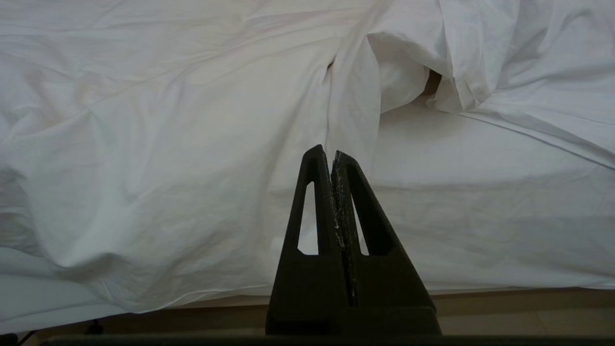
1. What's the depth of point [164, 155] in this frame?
about 8.8 inches
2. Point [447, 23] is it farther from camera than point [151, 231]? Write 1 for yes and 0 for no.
1
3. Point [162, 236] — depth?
about 9.4 inches
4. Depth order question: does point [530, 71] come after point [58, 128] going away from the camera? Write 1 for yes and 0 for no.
1
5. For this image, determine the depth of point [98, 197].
about 9.0 inches
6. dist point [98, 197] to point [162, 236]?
about 2.2 inches
